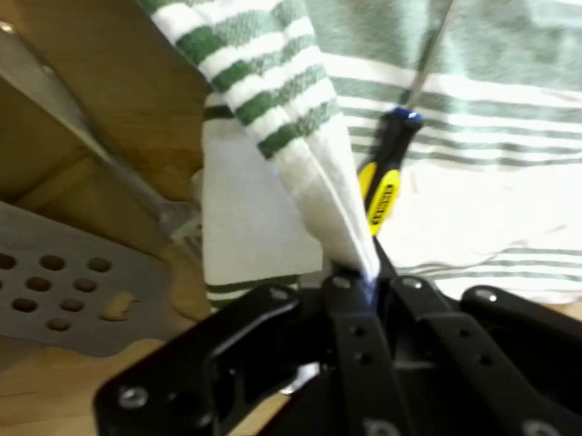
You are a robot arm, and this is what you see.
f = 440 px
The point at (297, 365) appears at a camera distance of 0.126 metres.
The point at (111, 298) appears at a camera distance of 0.287 metres.
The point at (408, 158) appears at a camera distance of 0.302 metres.
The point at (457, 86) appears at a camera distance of 0.295 metres.
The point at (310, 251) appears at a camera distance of 0.157 metres.
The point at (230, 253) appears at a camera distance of 0.164 metres.
